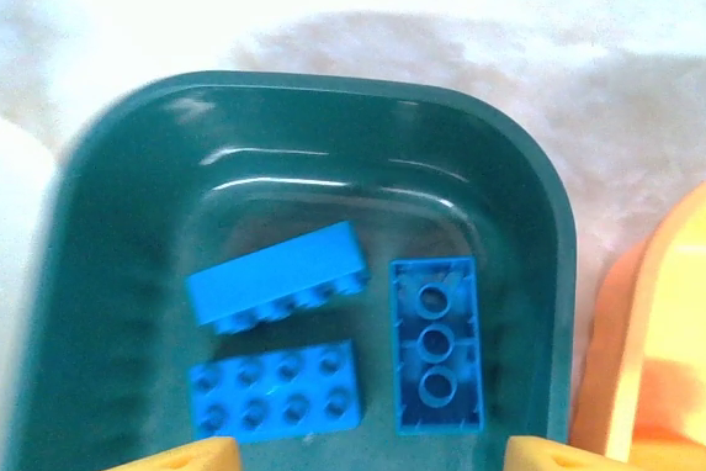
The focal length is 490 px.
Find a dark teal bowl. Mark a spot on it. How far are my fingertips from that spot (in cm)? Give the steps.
Where the fingertips would meet: at (371, 461), depth ≈ 9.3 cm
Dark teal bowl: at (515, 162), depth ≈ 15.0 cm
Forward = object depth − fingertip depth = 15.0 − 9.3 = 5.7 cm
Right of the fingertips ≈ 4.5 cm
Down from the fingertips ≈ -7.1 cm
Straight-line distance = √(forward² + right² + down²) = √(5.7² + 4.5² + (-7.1)²) = 10.2 cm
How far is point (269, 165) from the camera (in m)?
0.201
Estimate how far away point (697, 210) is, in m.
0.139
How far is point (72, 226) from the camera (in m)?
0.157
